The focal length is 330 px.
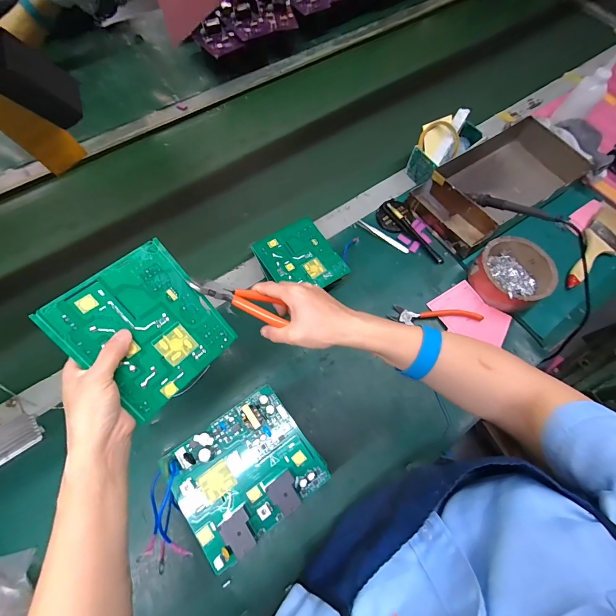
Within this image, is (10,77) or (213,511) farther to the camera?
(213,511)

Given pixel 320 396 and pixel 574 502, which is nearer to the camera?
pixel 574 502

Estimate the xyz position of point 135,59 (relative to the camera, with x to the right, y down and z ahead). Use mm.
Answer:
(-424, -610, 810)

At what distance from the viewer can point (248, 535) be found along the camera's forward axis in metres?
0.29

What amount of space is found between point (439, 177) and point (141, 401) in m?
0.58

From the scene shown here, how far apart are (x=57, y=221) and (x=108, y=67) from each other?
0.42 m

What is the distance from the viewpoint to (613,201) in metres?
0.67

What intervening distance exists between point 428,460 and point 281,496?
0.852 feet

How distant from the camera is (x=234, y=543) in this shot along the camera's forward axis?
28.5 centimetres

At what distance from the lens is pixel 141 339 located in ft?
1.02

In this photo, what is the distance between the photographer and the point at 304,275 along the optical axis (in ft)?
1.76

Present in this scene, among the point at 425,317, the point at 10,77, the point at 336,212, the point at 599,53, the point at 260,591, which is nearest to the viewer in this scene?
the point at 10,77

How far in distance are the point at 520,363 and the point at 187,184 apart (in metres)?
0.67

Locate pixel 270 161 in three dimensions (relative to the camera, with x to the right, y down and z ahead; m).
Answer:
(-0.084, -0.331, 0.744)

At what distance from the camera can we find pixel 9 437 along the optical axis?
0.46 m

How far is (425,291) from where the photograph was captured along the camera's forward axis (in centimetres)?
58.0

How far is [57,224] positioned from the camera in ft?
2.13

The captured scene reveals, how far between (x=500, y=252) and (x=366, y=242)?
244 millimetres

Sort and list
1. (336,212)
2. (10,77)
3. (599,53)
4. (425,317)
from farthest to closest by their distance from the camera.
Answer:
1. (599,53)
2. (336,212)
3. (425,317)
4. (10,77)

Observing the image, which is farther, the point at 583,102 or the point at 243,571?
the point at 583,102

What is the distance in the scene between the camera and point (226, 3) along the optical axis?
776 mm

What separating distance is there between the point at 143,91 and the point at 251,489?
0.90m

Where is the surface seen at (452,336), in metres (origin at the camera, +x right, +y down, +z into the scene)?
(0.146, 0.028, 0.332)
